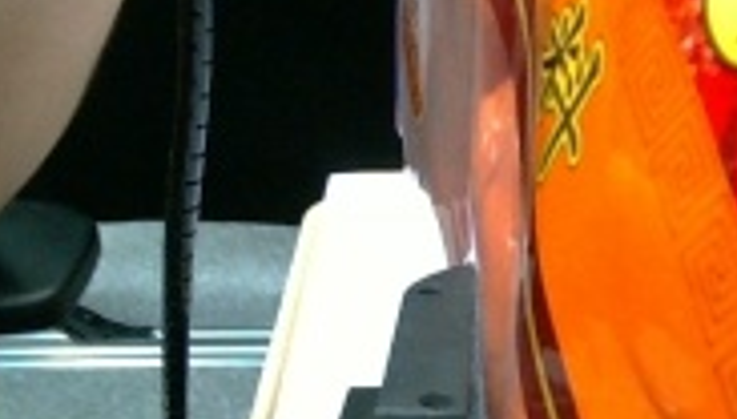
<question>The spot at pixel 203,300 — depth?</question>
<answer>1.505 m</answer>
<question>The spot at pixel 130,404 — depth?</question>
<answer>1.314 m</answer>
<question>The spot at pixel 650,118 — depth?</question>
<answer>0.067 m</answer>
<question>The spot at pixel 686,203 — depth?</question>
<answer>0.062 m</answer>
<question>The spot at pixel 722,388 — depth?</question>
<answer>0.057 m</answer>
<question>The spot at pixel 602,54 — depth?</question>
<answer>0.073 m</answer>
